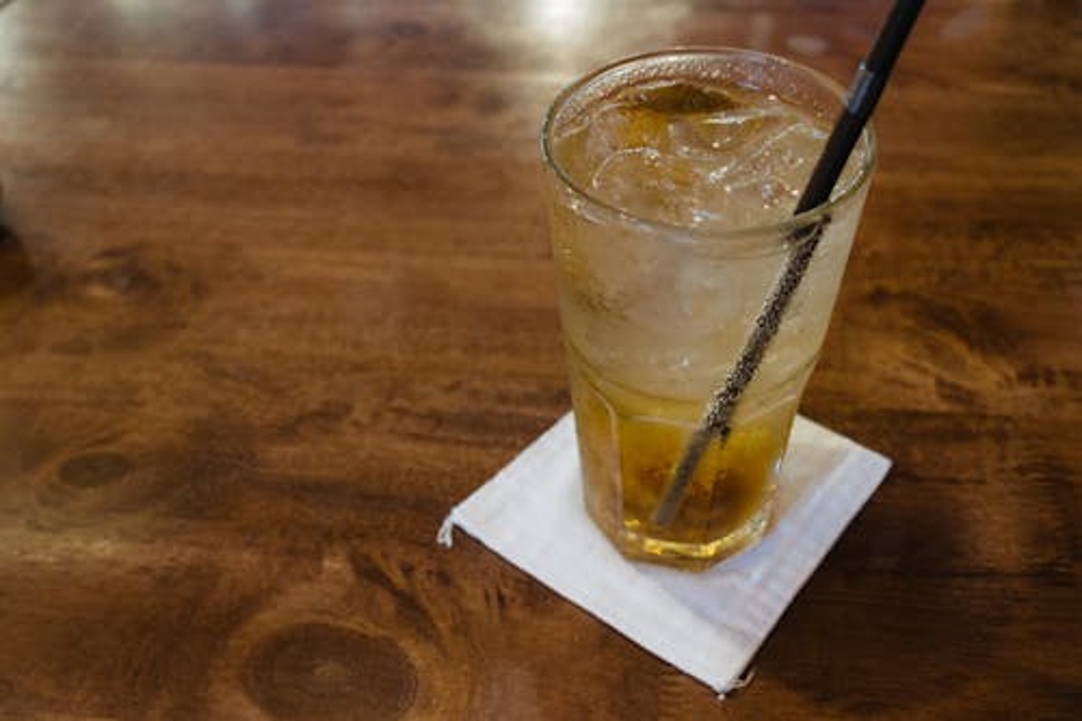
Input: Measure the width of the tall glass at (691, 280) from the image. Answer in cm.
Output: 8.2 centimetres.
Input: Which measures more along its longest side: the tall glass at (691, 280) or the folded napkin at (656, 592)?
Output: The tall glass.
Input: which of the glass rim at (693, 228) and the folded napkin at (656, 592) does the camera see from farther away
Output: The folded napkin.
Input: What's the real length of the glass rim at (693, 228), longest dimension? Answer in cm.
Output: 8.8 centimetres.
